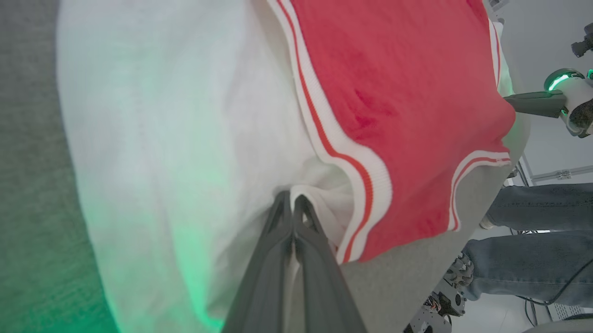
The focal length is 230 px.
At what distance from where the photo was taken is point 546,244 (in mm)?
490

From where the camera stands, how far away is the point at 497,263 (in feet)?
1.844

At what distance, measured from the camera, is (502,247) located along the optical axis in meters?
0.557

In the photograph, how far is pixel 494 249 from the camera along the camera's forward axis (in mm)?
570
